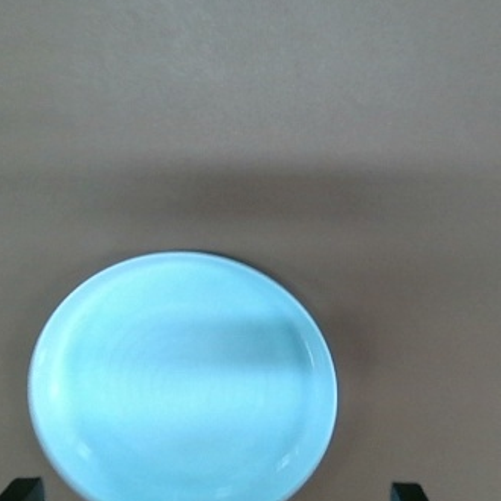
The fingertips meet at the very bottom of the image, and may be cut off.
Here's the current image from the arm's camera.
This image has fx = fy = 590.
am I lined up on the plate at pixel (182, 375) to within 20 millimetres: No
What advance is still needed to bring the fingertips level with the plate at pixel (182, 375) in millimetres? 195 millimetres
